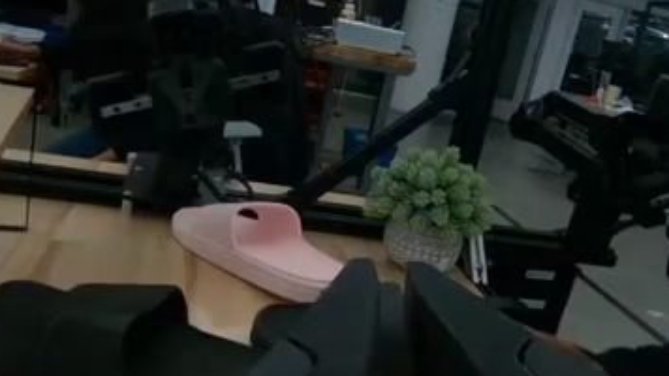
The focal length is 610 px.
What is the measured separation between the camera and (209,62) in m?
0.57

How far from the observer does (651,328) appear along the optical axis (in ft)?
8.87

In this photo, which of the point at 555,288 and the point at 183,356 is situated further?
the point at 555,288

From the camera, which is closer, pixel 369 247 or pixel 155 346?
pixel 155 346

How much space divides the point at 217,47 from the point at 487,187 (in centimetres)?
34.3

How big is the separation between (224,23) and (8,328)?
36.0 centimetres

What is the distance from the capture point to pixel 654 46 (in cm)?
439.5

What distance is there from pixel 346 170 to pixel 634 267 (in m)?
3.20

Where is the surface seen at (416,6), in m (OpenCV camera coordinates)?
(0.575, -1.274, 4.270)

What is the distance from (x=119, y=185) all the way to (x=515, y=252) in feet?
1.77

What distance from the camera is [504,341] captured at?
73mm

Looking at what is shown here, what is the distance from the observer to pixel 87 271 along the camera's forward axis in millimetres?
567

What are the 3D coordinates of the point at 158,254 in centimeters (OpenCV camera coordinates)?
(-18.3, 7.0, 63.4)

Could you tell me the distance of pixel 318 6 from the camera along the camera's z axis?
3.12m

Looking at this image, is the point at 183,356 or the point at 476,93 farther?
the point at 476,93

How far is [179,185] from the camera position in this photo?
75.3 cm

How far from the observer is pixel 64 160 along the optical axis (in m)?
0.82

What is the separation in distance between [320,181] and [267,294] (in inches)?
9.40

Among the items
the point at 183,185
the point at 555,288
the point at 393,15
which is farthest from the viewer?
the point at 393,15

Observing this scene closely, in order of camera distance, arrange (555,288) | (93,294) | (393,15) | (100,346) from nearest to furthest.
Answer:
(100,346), (93,294), (555,288), (393,15)

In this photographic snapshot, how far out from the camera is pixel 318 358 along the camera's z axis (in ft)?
0.23

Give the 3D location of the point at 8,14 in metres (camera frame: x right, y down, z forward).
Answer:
(-1.664, -0.887, 3.088)

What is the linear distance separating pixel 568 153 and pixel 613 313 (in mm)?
2331
